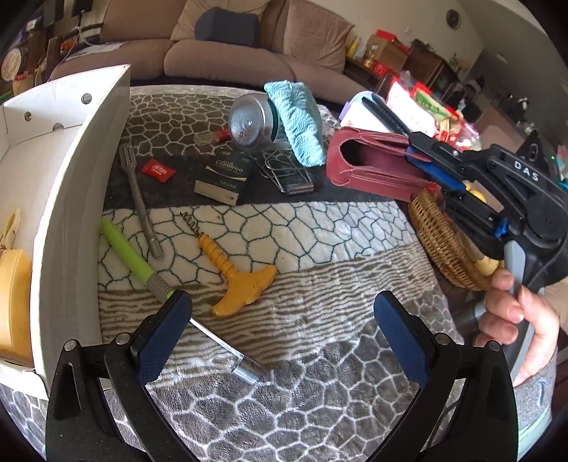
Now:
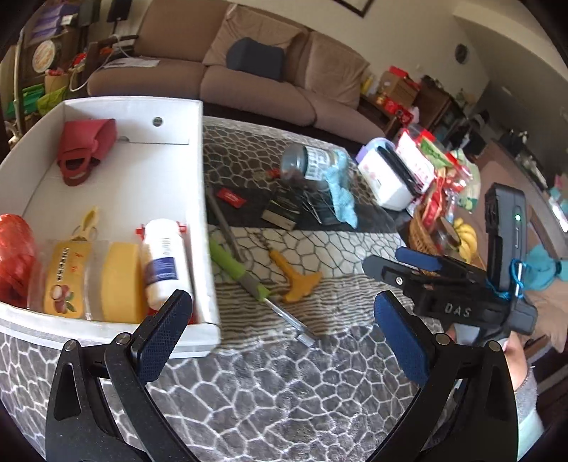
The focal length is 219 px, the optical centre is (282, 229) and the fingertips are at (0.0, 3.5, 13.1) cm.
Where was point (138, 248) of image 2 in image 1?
[21, 255]
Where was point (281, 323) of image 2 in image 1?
[210, 348]
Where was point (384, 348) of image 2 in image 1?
[376, 368]
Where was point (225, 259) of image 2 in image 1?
[130, 256]
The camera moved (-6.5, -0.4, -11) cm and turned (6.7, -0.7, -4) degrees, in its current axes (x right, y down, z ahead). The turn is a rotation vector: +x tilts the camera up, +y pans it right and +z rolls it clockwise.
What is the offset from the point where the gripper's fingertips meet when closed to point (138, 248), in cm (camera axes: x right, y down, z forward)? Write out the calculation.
Same point in image 1: (21, 255)
Lens distortion: too large to triangulate
Estimated depth ≈ 18.4 cm
Right of the camera ≈ -14.4 cm
Down from the camera ≈ 1.9 cm
Offset = (right, down, depth) − fingertips = (-14.4, 1.9, 18.4) − (0.0, 3.5, 13.1) = (-14.4, -1.6, 5.3) cm
Would the fingertips close on that exact spot? no
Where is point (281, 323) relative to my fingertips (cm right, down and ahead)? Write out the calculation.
Same point in image 1: (210, 348)
Lens distortion: too large to triangulate
Estimated depth ≈ 25.5 cm
Right of the camera ≈ -0.1 cm
Down from the camera ≈ 11.7 cm
Offset = (right, down, depth) − fingertips = (-0.1, 11.7, 25.5) − (0.0, 3.5, 13.1) = (-0.1, 8.2, 12.4) cm
Would the fingertips close on that exact spot? no
